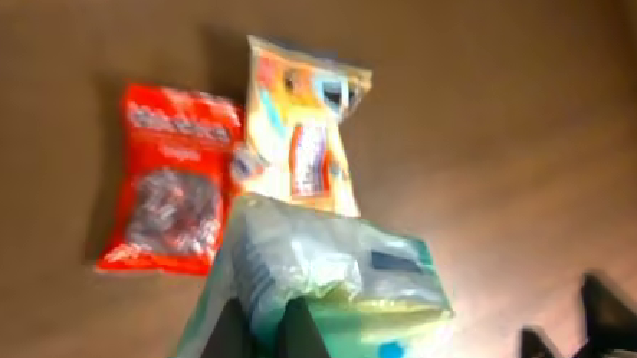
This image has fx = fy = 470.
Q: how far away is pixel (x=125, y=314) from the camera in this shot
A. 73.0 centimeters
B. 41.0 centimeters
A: B.
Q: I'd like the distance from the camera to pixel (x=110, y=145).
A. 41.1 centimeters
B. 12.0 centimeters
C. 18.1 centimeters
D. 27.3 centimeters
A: A.
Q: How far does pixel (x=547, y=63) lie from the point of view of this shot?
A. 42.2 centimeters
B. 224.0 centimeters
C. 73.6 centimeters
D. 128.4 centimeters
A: C.
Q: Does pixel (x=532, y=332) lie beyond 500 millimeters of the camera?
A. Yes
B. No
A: B.
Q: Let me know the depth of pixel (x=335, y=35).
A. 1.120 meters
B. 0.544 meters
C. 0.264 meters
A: B.
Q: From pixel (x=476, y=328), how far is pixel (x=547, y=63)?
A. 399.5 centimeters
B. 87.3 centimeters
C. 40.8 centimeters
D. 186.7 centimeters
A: C.
